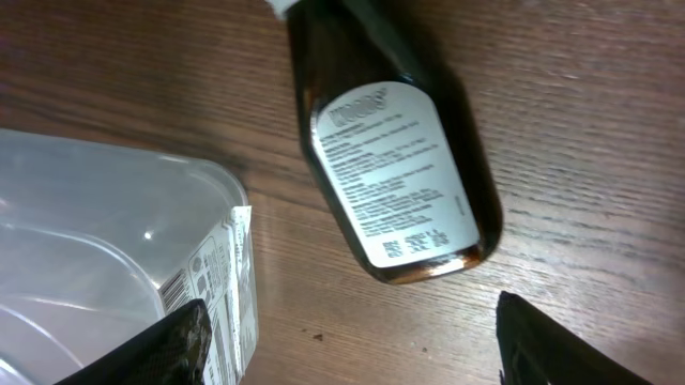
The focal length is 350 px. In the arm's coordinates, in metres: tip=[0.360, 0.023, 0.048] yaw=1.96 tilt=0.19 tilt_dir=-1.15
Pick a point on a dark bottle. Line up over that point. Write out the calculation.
Dark bottle: pixel (393, 150)
Where the gripper would land: (354, 261)
Offset right in the picture ≈ 0.010 m
Offset up in the picture ≈ 0.041 m
Picture right, in the arm's axes = (cos(yaw), sin(yaw)) = (cos(1.96), sin(1.96)) = (-0.379, 0.925)
Picture up, in the arm's axes = (-sin(yaw), cos(yaw)) = (-0.925, -0.379)
Move = offset right × picture right + offset up × picture up = 0.010 × (-0.379, 0.925) + 0.041 × (-0.925, -0.379) = (-0.042, -0.006) m
New position = tip + move = (0.360, 0.023) + (-0.042, -0.006) = (0.318, 0.017) m
Distance to move = √((-0.042)² + (-0.006)²) = 0.042 m
Already lined up (within 0.02 m)? 0.042 ≥ 0.02, so no
